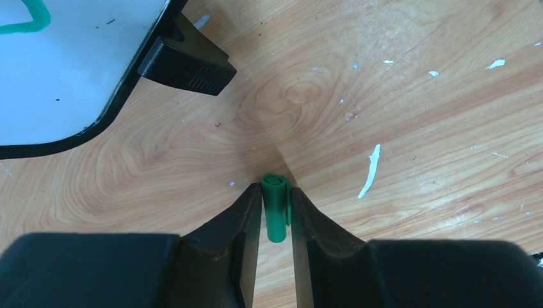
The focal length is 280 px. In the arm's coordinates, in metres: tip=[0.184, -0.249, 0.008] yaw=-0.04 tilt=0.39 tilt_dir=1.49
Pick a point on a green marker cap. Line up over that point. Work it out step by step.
Green marker cap: pixel (276, 184)
Where the gripper would land: (275, 191)
Error right in the picture ~ 0.001 m
Error up in the picture ~ 0.009 m
Picture right, in the arm's axes = (cos(yaw), sin(yaw)) = (cos(-0.04), sin(-0.04)) = (0.999, -0.040)
Picture up, in the arm's axes = (-sin(yaw), cos(yaw)) = (0.040, 0.999)
Move = error right * picture right + error up * picture up = 0.001 * (0.999, -0.040) + 0.009 * (0.040, 0.999) = (0.001, 0.009) m
Target = tip + move = (0.184, -0.249) + (0.001, 0.009) = (0.185, -0.240) m
Length of the move = sqrt(0.001**2 + 0.009**2) = 0.009 m
Lined up to begin with (within 0.02 m)? 0.009 < 0.02, so yes
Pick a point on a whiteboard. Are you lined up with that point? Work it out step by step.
Whiteboard: pixel (66, 54)
Where the gripper would land: (275, 191)
Error right in the picture ~ -0.057 m
Error up in the picture ~ 0.075 m
Picture right, in the arm's axes = (cos(yaw), sin(yaw)) = (cos(-0.04), sin(-0.04)) = (0.999, -0.040)
Picture up, in the arm's axes = (-sin(yaw), cos(yaw)) = (0.040, 0.999)
Move = error right * picture right + error up * picture up = -0.057 * (0.999, -0.040) + 0.075 * (0.040, 0.999) = (-0.054, 0.077) m
Target = tip + move = (0.184, -0.249) + (-0.054, 0.077) = (0.130, -0.172) m
Length of the move = sqrt((-0.054)**2 + 0.077**2) = 0.094 m
Lined up (within 0.02 m)? 0.094 >= 0.02, so no
